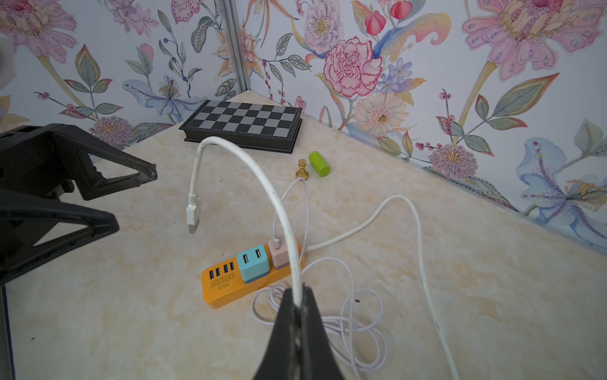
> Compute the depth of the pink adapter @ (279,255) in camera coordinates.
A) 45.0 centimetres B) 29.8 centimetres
B
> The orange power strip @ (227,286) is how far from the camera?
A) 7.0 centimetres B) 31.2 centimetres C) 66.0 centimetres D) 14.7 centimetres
B
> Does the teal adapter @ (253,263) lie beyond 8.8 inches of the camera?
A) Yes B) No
A
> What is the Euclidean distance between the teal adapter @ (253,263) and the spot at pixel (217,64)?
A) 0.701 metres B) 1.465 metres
A
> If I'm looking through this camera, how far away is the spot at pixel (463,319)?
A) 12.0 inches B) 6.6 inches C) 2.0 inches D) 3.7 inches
A
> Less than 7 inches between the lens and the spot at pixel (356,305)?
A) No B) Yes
A
